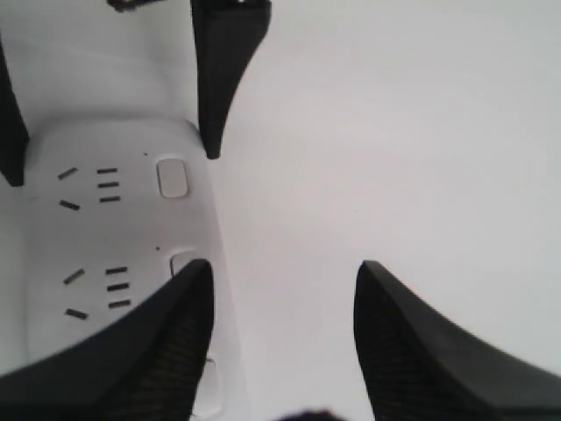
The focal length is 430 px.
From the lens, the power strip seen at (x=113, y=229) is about 16.4 cm away.
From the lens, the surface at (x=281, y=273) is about 20.0 cm away.
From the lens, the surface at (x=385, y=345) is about 9.4 cm away.
